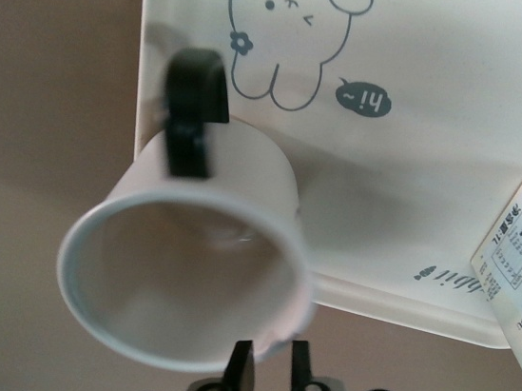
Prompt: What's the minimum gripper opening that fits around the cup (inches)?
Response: 3.6in.

